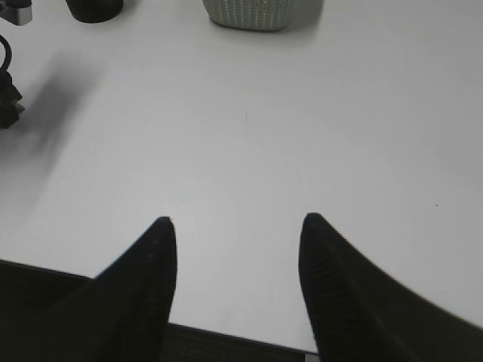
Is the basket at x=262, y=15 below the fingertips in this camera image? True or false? false
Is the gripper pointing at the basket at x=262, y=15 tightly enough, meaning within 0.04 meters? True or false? false
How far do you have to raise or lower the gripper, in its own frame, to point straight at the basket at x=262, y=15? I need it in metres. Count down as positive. -0.053
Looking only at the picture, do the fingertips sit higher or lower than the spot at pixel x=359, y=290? higher
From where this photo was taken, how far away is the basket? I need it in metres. 0.487
